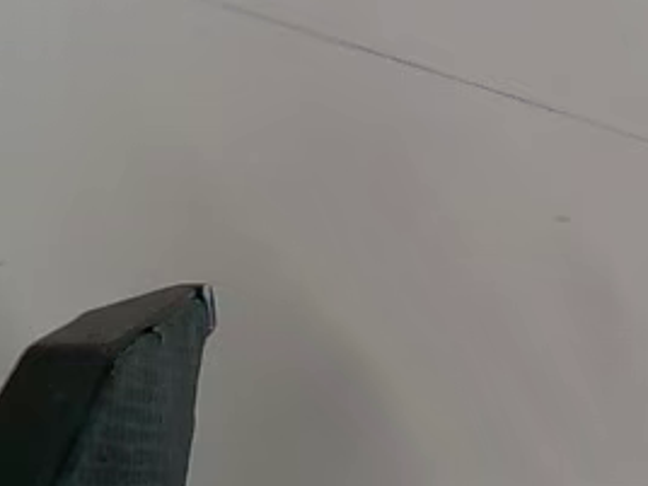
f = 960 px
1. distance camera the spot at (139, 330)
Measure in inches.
roughly 3.3 in
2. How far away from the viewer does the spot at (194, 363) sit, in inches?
roughly 3.9 in
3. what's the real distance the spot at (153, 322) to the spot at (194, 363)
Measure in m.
roughly 0.012 m
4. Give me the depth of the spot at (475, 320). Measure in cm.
roughly 17.0 cm
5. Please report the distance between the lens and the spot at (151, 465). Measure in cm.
roughly 8.3 cm
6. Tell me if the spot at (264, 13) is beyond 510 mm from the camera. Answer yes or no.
no
